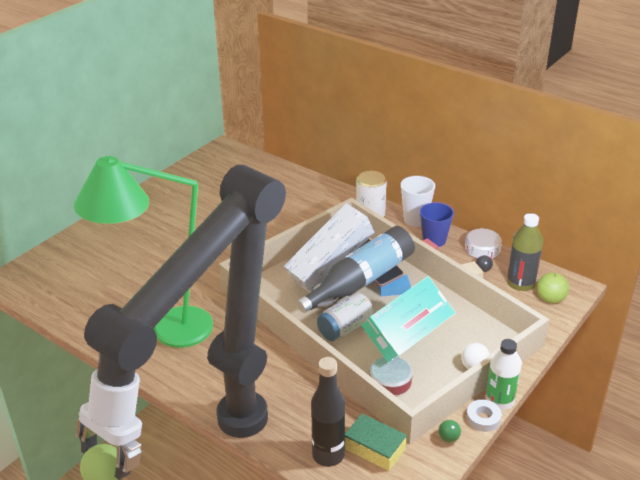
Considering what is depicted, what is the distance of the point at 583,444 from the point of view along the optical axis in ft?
8.462

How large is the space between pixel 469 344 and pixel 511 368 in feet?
0.493

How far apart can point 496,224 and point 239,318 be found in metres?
1.079

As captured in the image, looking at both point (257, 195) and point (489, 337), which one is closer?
point (257, 195)

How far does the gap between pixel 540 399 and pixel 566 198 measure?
70.4cm

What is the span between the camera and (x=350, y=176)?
2.627m

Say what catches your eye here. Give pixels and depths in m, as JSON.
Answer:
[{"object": "ball", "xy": [449, 431], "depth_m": 1.602}, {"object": "cup", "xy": [436, 222], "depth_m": 2.057}]

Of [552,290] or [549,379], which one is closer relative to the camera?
[552,290]

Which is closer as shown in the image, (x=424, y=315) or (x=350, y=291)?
(x=424, y=315)

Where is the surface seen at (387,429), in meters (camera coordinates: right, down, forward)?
(0.124, 0.347, 1.603)

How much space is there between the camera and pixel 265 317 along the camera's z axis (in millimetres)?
1878

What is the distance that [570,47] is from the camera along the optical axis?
4820mm

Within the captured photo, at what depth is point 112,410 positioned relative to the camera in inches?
52.02

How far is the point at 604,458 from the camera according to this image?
2.562m

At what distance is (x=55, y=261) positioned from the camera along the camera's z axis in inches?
82.06

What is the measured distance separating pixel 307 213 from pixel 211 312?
434mm

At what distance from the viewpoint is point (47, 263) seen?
2.078 m

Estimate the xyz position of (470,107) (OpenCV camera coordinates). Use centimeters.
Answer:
(38.6, -34.0, 224.0)
